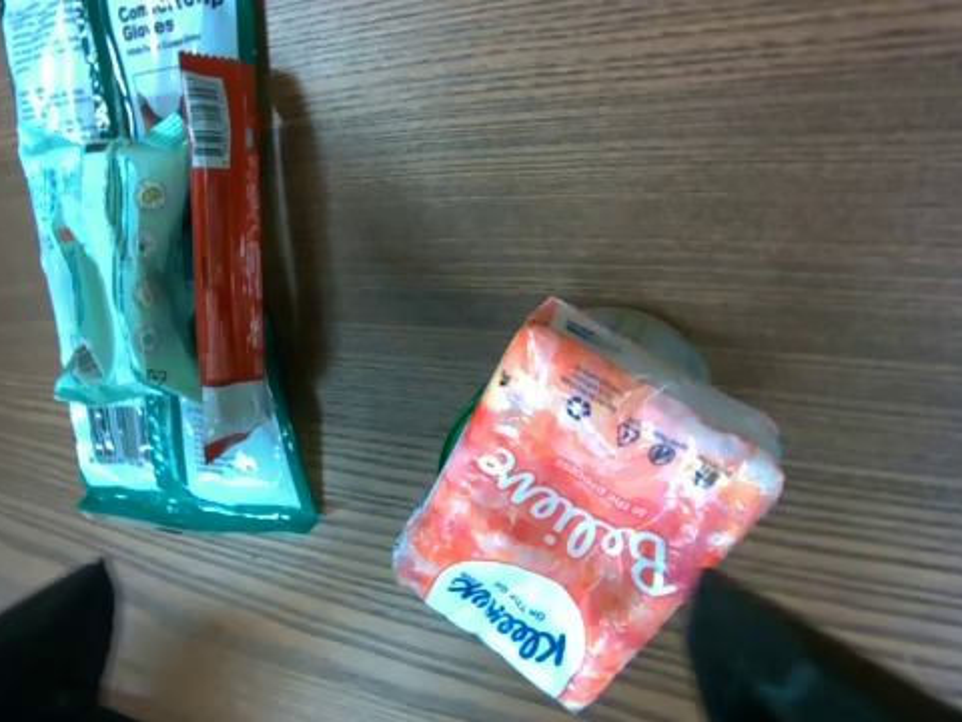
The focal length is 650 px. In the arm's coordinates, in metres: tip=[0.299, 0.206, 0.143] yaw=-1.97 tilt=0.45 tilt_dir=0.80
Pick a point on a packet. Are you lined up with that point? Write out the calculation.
Packet: pixel (610, 480)
Spot straight below the gripper: (489, 477)
Gap right in the picture ≈ 0.023 m
Gap up in the picture ≈ 0.004 m
Picture right, in the arm's axes = (cos(yaw), sin(yaw)) = (cos(-1.97), sin(-1.97)) = (-0.389, -0.921)
Picture up, in the arm's axes = (-sin(yaw), cos(yaw)) = (0.921, -0.389)
Move = gap right × picture right + gap up × picture up = 0.023 × (-0.389, -0.921) + 0.004 × (0.921, -0.389) = (-0.005, -0.023) m
New position = tip + move = (0.299, 0.206) + (-0.005, -0.023) = (0.294, 0.183) m
Length of the move = √((-0.005)² + (-0.023)²) = 0.024 m
Lined up (within 0.02 m)? 0.024 ≥ 0.02, so no
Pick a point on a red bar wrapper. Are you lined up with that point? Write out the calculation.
Red bar wrapper: pixel (217, 79)
Spot straight below the gripper: (489, 477)
Gap right in the picture ≈ -0.132 m
Gap up in the picture ≈ 0.094 m
Picture right, in the arm's axes = (cos(yaw), sin(yaw)) = (cos(-1.97), sin(-1.97)) = (-0.389, -0.921)
Picture up, in the arm's axes = (-sin(yaw), cos(yaw)) = (0.921, -0.389)
Move = gap right × picture right + gap up × picture up = -0.132 × (-0.389, -0.921) + 0.094 × (0.921, -0.389) = (0.138, 0.085) m
New position = tip + move = (0.299, 0.206) + (0.138, 0.085) = (0.437, 0.291) m
Length of the move = √(0.138² + 0.085²) = 0.162 m
Lined up (within 0.02 m)? 0.162 ≥ 0.02, so no
